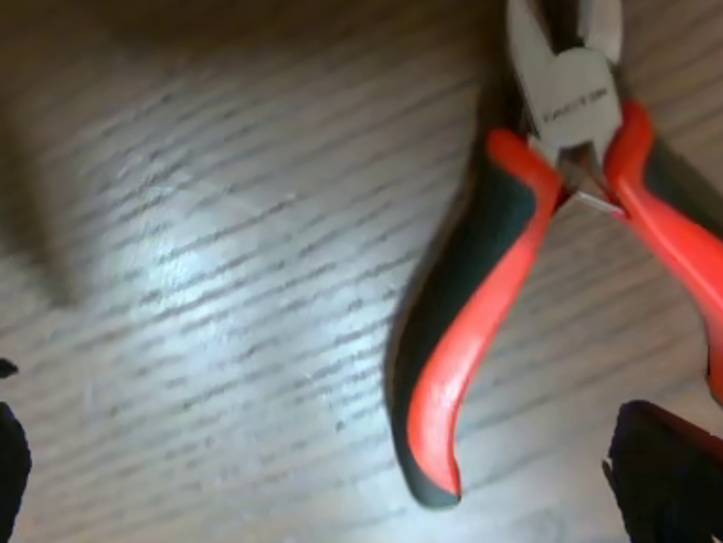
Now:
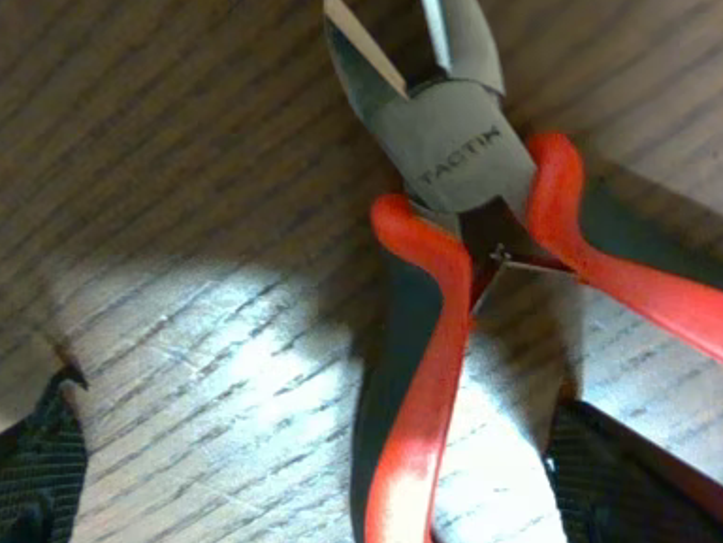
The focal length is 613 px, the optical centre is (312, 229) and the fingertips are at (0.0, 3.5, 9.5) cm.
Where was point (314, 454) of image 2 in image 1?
[372, 333]
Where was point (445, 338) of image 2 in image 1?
[523, 245]
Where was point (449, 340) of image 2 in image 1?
[525, 248]
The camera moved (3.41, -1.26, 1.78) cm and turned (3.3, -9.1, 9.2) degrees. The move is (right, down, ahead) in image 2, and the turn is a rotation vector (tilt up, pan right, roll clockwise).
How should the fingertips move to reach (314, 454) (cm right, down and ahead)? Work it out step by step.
Same point in image 1: (372, 333)
Lens distortion: small
With the camera's turn undone = (372, 333) rotated by (-3.3, 9.1, -9.2) degrees = (493, 354)
Disparity in x = 493 - 314 = 179 px
Pixels from centre = 493 - 312 = 181 px
Depth = (focal length * move right - pixels from centre * move ahead) / disparity = (613 * 3.41 - 181 * 1.78) / 179 = (2090.33 - 322.18) / 179 = 1768.15 / 179 = 9.9 cm
Right of the camera = (x - centre x) * depth / focal length = (314 - 312) * 9.9 / 613 = 0.0 cm
Down from the camera = (y - centre y) * depth / focal length = (454 - 229) * 9.9 / 613 = 3.6 cm
Offset = (right, down, depth) - fingertips = (0.0, 3.6, 9.9) - (0.0, 3.5, 9.5) = (0.0, 0.1, 0.4) cm
If I closed now, would that point be between the fingertips? yes
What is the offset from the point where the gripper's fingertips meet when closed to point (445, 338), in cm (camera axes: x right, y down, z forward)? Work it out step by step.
Same point in image 1: (523, 245)
Lens distortion: small
With the camera's turn undone = (523, 245) rotated by (-3.3, 9.1, -9.2) degrees = (642, 238)
Disparity in x = 642 - 445 = 197 px
Pixels from centre = 642 - 312 = 330 px
Depth = (focal length * move right - pixels from centre * move ahead) / disparity = (613 * 3.41 - 330 * 1.78) / 197 = (2090.33 - 587.4) / 197 = 1502.93 / 197 = 7.6 cm
Right of the camera = (x - centre x) * depth / focal length = (445 - 312) * 7.6 / 613 = 1.6 cm
Down from the camera = (y - centre y) * depth / focal length = (338 - 229) * 7.6 / 613 = 1.4 cm
Offset = (right, down, depth) - fingertips = (1.6, 1.4, 7.6) - (0.0, 3.5, 9.5) = (1.6, -2.1, -1.9) cm
If I closed now, would that point be between the fingertips? no
